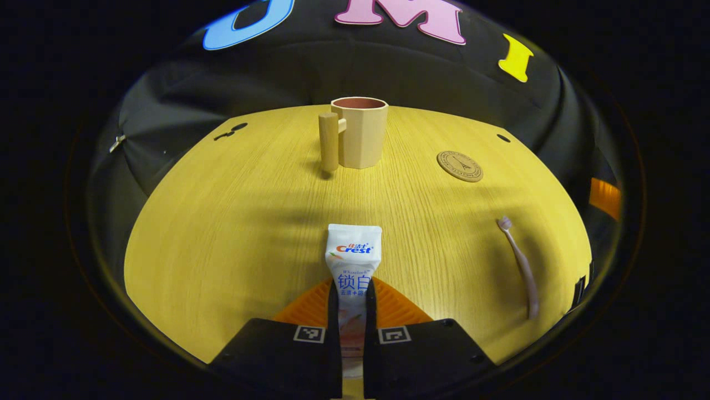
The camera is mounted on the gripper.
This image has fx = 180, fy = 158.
In this picture, how far from the camera is pixel (311, 184)? Answer in a sentence. The photo places pixel (311, 184) at a depth of 23.0 centimeters.
Say the depth of pixel (420, 175). Answer in a sentence. In this image, the depth of pixel (420, 175) is roughly 25.0 centimeters.
Is pixel (417, 103) farther from the camera than pixel (216, 210)? Reply YES or NO. YES
Is pixel (466, 245) nearer to the camera than pixel (331, 333), or the other way round? Answer in a sentence. In this photo, of pixel (331, 333) and pixel (466, 245), the one closer to the camera is pixel (331, 333).
Camera distance of pixel (452, 229)? Answer in a sentence. Pixel (452, 229) appears at a camera distance of 18.7 centimeters.
how far is pixel (331, 333) from pixel (311, 184) in real life
Answer in a sentence. The Euclidean distance from pixel (311, 184) to pixel (331, 333) measures 19.9 centimeters.
